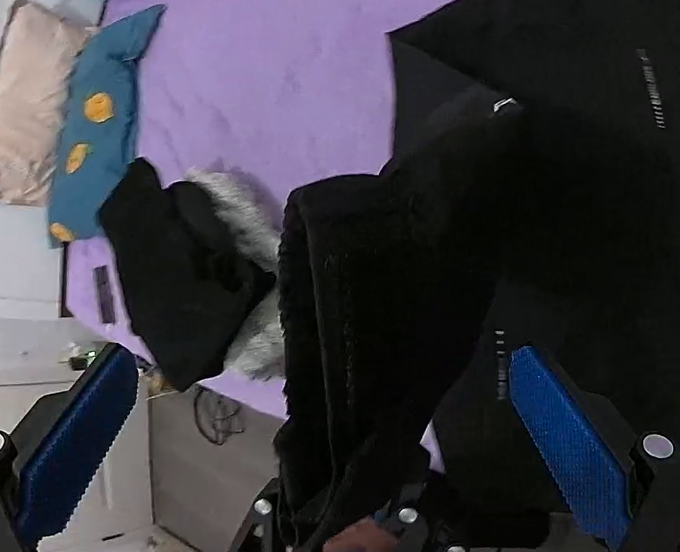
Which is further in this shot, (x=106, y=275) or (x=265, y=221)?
(x=106, y=275)

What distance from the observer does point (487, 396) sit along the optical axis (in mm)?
564

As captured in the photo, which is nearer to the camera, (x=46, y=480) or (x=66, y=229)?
(x=46, y=480)

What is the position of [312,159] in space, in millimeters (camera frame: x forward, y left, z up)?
(750, 45, 191)

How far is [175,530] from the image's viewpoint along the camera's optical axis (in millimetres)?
1851

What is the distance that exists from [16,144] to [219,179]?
88.9 cm

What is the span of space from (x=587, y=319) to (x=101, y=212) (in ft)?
2.61

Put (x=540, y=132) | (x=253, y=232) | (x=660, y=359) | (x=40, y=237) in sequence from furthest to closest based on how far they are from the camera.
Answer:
(x=40, y=237)
(x=253, y=232)
(x=540, y=132)
(x=660, y=359)

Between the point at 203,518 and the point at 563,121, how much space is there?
1923mm

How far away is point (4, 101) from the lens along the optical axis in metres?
1.06

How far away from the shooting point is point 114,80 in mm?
1082

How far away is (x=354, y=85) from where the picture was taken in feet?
2.29

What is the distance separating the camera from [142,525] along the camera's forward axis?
72.24 inches

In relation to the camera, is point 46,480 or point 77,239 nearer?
point 46,480

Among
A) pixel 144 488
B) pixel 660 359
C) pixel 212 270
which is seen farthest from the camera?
pixel 144 488

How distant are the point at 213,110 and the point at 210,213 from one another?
349 millimetres

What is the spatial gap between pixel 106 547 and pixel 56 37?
2.10 m

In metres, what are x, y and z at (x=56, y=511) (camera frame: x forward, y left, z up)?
(0.071, 0.055, -0.049)

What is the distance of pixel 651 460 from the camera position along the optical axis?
6.7cm

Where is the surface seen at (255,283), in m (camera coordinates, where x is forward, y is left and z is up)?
(0.643, 0.118, -0.011)

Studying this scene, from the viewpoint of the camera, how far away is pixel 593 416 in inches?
3.33

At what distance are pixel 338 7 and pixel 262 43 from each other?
0.19 m

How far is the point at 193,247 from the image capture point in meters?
0.62
